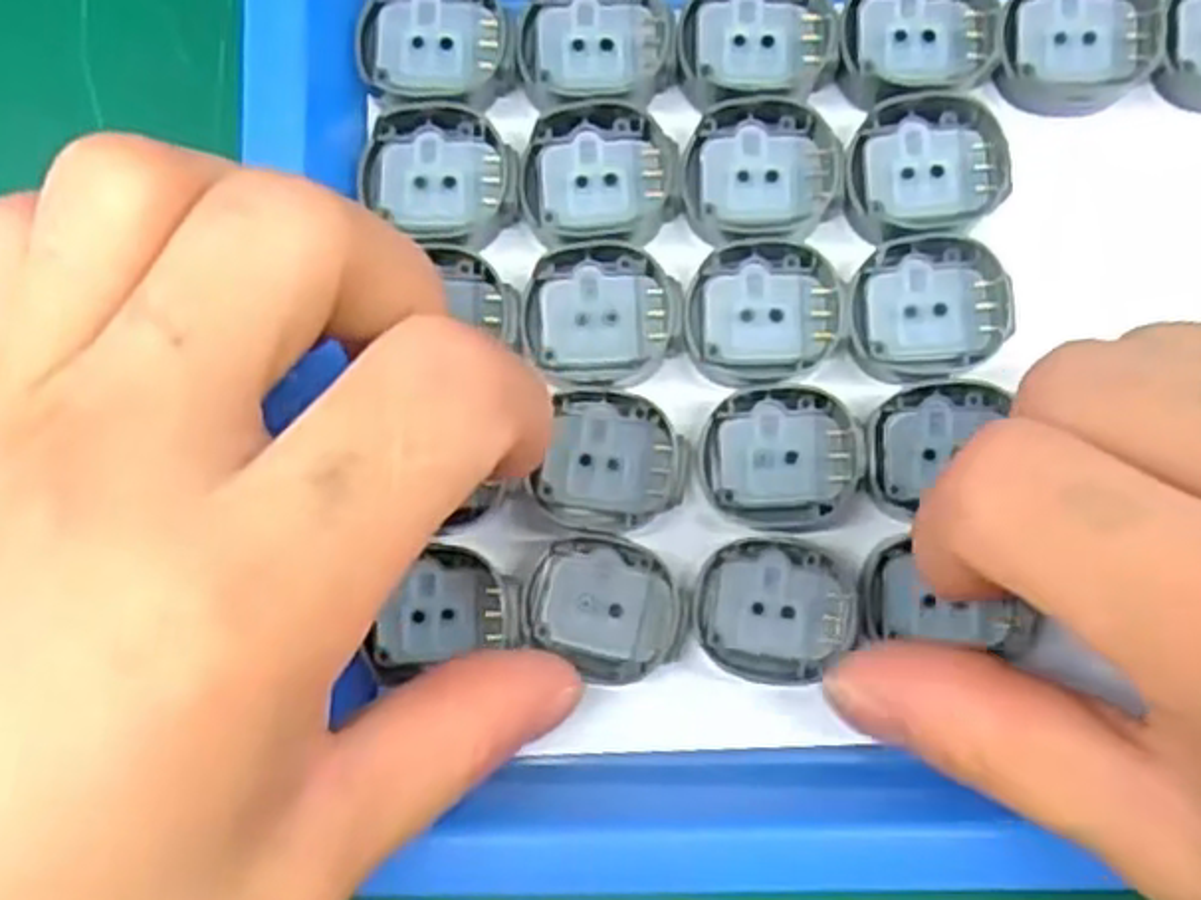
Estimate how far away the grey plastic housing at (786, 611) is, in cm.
21.0
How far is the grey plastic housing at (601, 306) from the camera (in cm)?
21.4
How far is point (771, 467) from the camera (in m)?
0.209
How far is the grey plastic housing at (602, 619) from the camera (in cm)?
21.1
